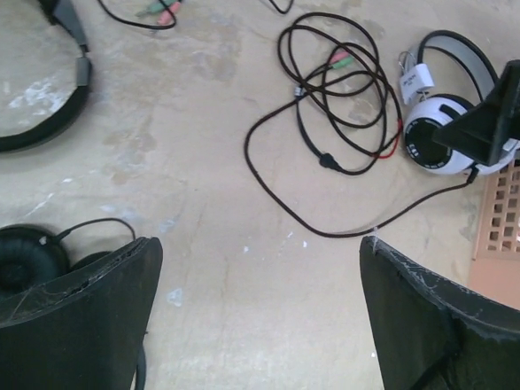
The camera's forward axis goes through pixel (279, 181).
> Quick one: the round padded earcup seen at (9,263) relative to the gripper fingertips, in inches, axes x right, y down, z forward?
(-7.5, 1.4, 5.0)
> Write the position of the headphones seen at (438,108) relative to the camera as x, y, z, in inches, using the axes x right, y down, z forward.
(7.4, -3.3, 17.5)
